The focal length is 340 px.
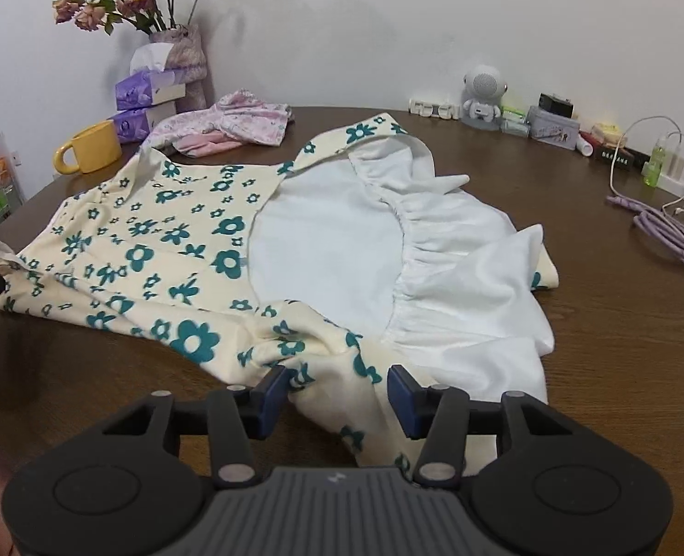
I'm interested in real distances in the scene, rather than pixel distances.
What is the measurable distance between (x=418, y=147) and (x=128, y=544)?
393 millimetres

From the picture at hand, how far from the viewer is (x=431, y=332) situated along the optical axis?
198 millimetres

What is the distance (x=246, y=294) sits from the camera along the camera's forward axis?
0.770 ft

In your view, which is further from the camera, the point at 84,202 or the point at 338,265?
the point at 84,202

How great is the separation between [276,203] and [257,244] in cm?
7.2

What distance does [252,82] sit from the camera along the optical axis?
71.6 centimetres

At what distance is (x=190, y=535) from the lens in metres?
0.039

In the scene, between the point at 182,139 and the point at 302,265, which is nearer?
the point at 302,265

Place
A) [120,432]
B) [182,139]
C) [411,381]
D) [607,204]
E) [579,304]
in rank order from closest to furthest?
[120,432] < [411,381] < [579,304] < [607,204] < [182,139]

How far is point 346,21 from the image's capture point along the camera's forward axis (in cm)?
58.4

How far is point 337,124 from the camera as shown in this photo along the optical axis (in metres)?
0.579

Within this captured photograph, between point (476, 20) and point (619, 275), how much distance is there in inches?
22.96

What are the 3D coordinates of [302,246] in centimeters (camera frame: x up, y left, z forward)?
(2.6, 3.2, 27.8)

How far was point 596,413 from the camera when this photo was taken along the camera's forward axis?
15.6 centimetres

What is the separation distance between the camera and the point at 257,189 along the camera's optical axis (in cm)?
34.7

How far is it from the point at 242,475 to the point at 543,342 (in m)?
0.188

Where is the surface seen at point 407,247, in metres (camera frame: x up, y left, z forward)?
(0.024, -0.052, 0.270)

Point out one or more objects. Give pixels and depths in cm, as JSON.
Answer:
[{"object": "vase", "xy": [182, 54], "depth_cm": 58.5}]
